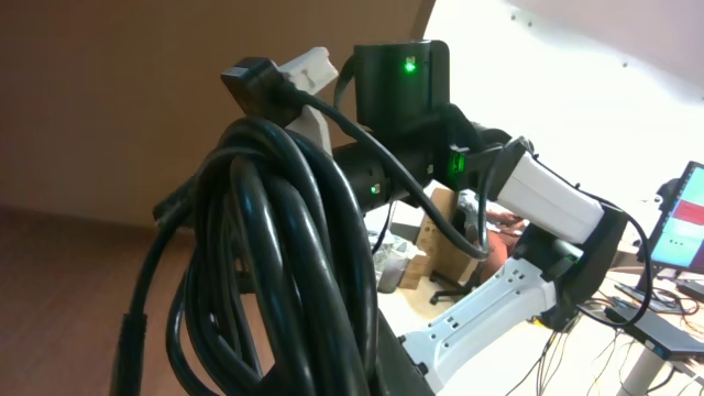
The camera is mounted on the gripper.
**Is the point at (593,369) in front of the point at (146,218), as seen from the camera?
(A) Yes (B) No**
B

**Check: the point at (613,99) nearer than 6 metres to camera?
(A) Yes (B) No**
A

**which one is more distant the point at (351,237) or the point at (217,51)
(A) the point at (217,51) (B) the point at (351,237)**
A

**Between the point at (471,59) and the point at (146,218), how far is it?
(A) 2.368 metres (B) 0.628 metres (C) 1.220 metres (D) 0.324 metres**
A

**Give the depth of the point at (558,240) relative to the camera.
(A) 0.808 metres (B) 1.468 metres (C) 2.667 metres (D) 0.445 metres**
D

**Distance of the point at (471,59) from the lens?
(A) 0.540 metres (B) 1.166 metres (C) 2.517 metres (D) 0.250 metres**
C

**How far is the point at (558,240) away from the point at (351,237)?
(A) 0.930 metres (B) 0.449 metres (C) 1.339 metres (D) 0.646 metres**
B

